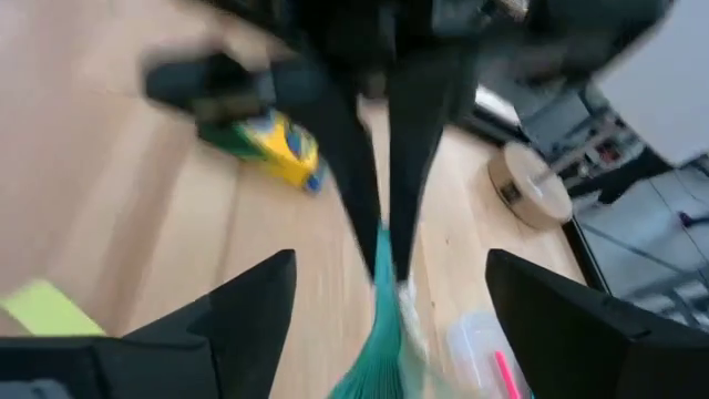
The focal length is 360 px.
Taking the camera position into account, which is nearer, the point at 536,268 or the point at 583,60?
the point at 536,268

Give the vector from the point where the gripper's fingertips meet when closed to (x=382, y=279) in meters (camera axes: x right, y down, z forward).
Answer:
(-0.001, 0.009, 0.018)

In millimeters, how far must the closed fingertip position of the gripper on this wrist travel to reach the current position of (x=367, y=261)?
29

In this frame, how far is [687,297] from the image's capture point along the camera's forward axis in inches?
85.81

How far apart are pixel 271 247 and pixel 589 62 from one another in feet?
0.739

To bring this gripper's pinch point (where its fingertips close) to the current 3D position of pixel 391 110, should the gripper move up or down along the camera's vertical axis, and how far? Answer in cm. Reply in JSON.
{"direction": "up", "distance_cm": 5.0}

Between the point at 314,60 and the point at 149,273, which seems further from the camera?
the point at 149,273

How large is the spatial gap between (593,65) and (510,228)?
14.55 inches

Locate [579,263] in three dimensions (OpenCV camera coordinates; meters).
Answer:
(0.326, 0.090, 0.519)

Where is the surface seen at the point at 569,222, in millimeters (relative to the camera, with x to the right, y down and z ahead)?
(329, 31, 548)

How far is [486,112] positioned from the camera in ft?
1.974

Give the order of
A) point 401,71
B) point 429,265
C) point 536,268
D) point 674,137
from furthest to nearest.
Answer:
point 674,137 > point 429,265 > point 401,71 > point 536,268

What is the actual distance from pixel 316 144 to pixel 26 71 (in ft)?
0.822

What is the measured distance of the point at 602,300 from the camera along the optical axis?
71 millimetres

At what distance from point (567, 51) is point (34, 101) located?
0.312 meters

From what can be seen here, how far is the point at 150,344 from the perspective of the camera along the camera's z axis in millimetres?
44

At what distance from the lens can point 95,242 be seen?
0.213m

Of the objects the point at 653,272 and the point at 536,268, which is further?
the point at 653,272

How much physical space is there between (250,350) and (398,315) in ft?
0.195

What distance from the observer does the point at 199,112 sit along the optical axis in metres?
0.157

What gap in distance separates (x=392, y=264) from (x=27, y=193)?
0.222 m

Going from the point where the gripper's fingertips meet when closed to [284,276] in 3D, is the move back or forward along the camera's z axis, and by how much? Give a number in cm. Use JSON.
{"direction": "back", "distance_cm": 1.7}

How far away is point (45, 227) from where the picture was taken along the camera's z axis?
8.02 inches

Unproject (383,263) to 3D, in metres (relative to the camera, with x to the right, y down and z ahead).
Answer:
(0.010, 0.022, 0.131)

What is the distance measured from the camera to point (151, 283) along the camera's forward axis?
21.7cm

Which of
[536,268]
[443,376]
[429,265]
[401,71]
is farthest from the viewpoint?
[429,265]

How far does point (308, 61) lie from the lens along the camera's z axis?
0.130m
